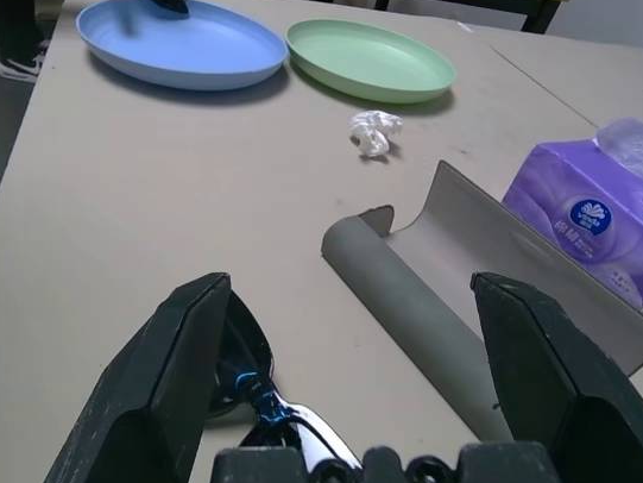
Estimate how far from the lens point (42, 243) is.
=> 23.5 cm
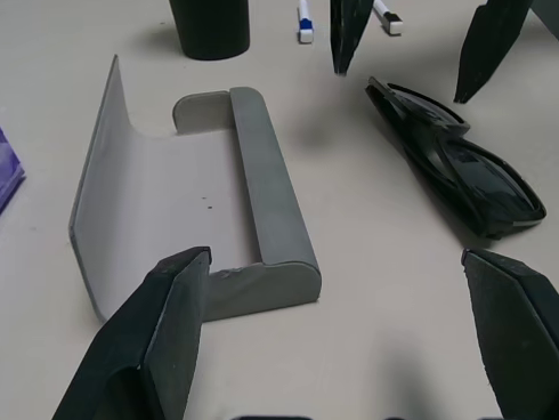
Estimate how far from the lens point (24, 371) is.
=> 16.3 cm
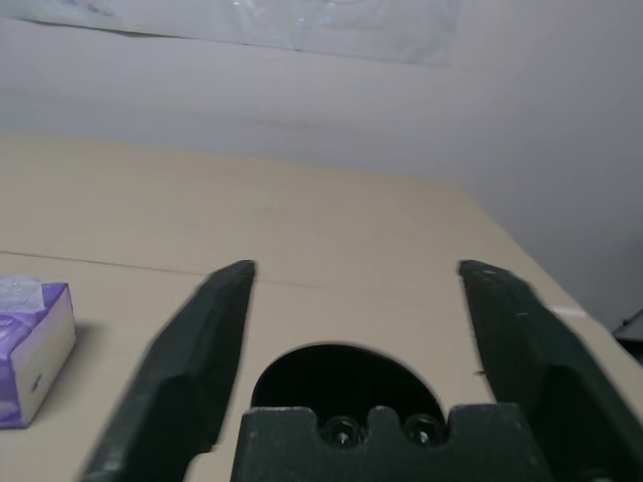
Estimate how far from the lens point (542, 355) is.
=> 7.9 cm
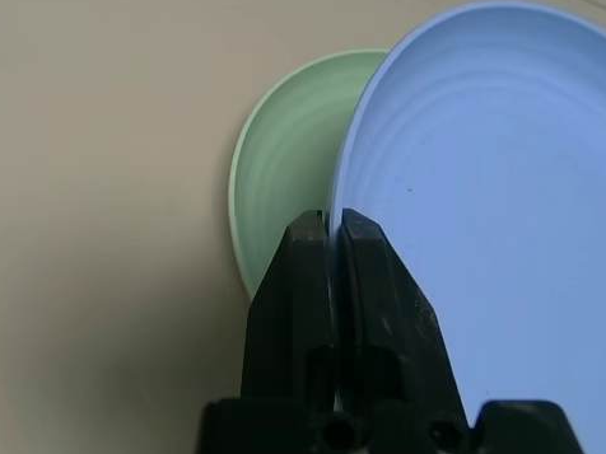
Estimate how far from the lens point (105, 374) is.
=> 17.1 cm
